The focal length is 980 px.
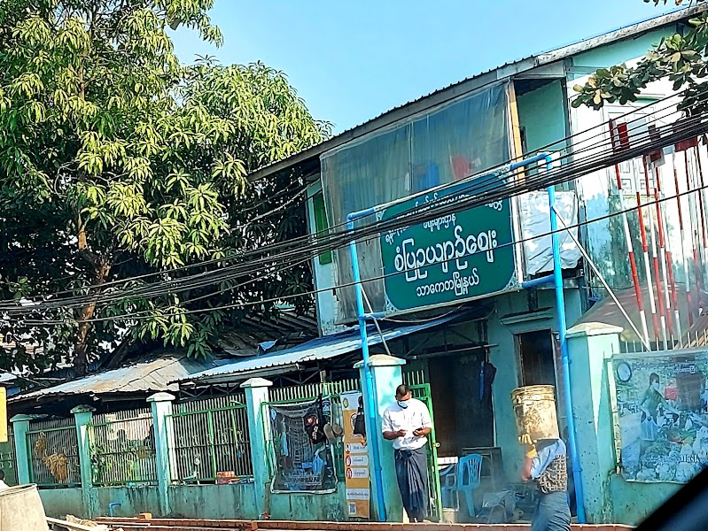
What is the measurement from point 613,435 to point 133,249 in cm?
960

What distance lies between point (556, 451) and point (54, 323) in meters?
12.9

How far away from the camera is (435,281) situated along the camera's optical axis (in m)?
13.3

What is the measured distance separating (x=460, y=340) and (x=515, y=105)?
3.71 meters

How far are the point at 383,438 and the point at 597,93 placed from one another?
4685 mm

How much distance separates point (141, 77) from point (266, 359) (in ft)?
18.5

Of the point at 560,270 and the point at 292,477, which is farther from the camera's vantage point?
the point at 292,477

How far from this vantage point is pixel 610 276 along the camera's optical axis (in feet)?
40.9

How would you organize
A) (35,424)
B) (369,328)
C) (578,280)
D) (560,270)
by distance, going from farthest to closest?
(35,424), (369,328), (578,280), (560,270)

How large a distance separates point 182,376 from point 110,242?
2.91 meters

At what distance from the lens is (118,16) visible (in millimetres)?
17781

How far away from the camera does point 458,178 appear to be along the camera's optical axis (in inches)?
535

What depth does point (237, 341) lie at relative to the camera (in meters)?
18.7

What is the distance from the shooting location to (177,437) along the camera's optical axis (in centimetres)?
1501

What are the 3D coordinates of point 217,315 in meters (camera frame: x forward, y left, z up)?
(18.06, 2.52, -0.93)

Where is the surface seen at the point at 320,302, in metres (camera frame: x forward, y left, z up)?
(17.20, 0.59, -0.65)

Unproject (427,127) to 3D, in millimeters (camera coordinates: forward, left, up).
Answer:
(14266, -1074, 2013)

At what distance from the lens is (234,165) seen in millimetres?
17547

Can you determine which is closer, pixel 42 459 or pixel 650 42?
pixel 650 42

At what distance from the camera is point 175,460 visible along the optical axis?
1498cm

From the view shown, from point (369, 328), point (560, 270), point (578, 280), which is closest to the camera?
point (560, 270)

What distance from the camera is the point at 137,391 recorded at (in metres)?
16.7
